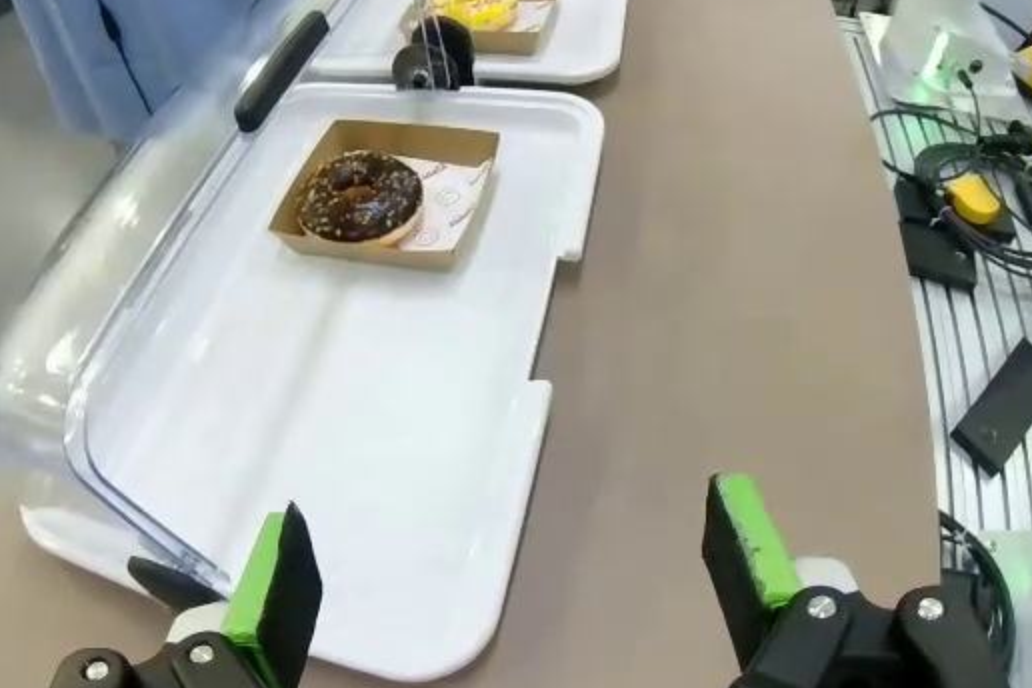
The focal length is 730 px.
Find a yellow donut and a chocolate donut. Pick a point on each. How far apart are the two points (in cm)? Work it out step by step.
Yellow donut: pixel (481, 3), depth ≈ 67.6 cm
Chocolate donut: pixel (361, 197), depth ≈ 51.6 cm
Difference in the image plane ≈ 23.9 cm
Depth difference = 67.6 − 51.6 = 16.0 cm
Distance = √(difference in the image plane² + depth difference²) = √(23.9² + 16.0²) = 28.8 cm
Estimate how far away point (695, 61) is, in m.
0.637
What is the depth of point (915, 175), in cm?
69.8
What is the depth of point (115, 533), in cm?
39.3
